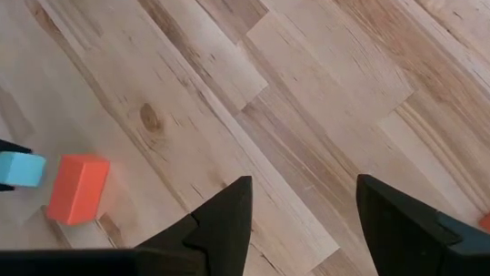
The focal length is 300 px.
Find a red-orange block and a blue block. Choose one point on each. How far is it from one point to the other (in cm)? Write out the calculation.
Red-orange block: at (84, 170), depth ≈ 27.1 cm
Blue block: at (15, 168), depth ≈ 27.3 cm
Gap in the image plane ≈ 6.6 cm
Depth gap = 27.3 - 27.1 = 0.2 cm
Distance = √(gap in the image plane² + depth gap²) = √(6.6² + 0.2²) = 6.6 cm
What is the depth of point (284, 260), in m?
0.25
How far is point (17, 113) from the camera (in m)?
0.33
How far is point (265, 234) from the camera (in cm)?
25.8
